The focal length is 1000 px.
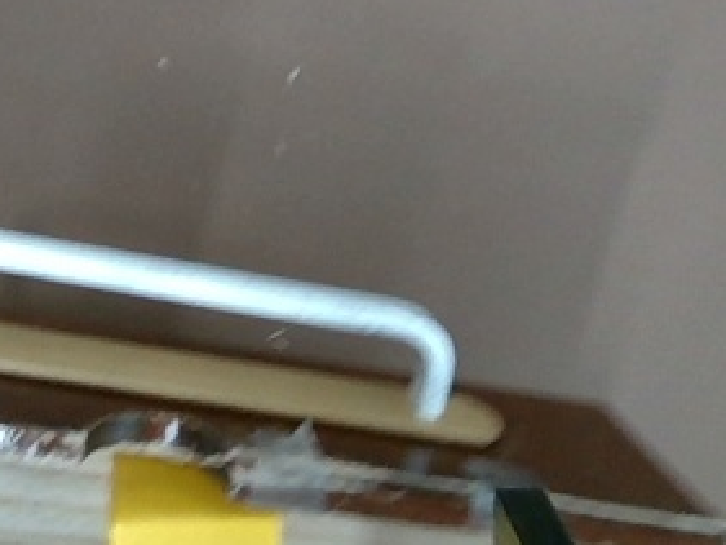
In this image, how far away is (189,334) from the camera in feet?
1.463

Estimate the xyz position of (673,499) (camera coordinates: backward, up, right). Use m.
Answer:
(-0.300, -0.063, 0.086)

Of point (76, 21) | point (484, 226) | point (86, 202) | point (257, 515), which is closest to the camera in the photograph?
point (257, 515)

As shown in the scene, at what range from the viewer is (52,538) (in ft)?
1.085

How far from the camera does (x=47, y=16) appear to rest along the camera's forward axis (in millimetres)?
382

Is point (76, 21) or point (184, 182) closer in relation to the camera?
point (76, 21)

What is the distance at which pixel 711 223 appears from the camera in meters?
0.478

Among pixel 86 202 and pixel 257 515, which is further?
pixel 86 202

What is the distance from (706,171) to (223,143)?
22.0 centimetres

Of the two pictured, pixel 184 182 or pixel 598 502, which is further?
pixel 184 182

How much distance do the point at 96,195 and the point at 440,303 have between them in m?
0.162

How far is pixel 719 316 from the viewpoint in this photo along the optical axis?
0.498 m

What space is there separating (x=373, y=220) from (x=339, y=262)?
0.078 feet

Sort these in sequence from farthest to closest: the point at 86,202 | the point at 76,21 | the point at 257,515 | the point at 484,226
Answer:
1. the point at 484,226
2. the point at 86,202
3. the point at 76,21
4. the point at 257,515

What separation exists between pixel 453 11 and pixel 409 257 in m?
0.110

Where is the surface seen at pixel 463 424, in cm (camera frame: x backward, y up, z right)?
(-30.8, -4.4, 2.9)

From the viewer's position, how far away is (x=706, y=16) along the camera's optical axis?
43.8 cm

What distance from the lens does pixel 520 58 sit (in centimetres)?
42.9

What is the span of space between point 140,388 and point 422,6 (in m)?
0.213

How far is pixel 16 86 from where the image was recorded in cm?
39.1

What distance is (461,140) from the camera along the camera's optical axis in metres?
0.438

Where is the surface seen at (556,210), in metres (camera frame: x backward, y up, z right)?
(-0.460, 0.029, 0.086)

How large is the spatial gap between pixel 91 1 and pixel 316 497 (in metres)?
0.223
